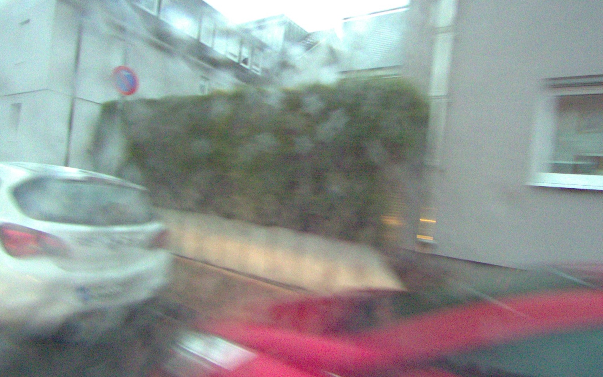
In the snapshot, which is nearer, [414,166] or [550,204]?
[550,204]

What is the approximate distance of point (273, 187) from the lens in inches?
197

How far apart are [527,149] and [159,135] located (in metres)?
5.79

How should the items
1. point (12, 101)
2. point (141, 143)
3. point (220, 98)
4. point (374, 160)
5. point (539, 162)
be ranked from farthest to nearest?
point (12, 101) → point (141, 143) → point (220, 98) → point (539, 162) → point (374, 160)

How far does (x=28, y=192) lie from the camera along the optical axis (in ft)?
9.27

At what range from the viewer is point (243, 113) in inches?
206

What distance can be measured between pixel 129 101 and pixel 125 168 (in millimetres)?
1440

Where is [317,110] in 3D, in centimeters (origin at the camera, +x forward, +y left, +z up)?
(460, -21, 99)

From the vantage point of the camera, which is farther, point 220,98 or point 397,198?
point 220,98

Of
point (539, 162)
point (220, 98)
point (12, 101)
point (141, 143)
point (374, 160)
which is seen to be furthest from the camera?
point (12, 101)

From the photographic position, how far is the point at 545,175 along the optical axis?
460 cm

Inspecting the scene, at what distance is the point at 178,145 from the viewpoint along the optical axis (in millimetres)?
5991

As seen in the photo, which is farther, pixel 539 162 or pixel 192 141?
pixel 192 141

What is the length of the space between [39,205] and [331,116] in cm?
322

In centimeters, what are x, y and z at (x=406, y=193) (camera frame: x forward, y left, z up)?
(512, -154, -7)

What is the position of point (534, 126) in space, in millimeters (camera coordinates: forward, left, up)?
(4495, -2961, 760)

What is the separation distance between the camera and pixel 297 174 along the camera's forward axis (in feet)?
15.7

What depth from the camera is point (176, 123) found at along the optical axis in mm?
5999

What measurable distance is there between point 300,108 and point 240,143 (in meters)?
1.13

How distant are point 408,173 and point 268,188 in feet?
6.75

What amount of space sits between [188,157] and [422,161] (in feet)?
12.3

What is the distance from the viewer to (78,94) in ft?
36.8

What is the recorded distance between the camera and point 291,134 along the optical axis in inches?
189
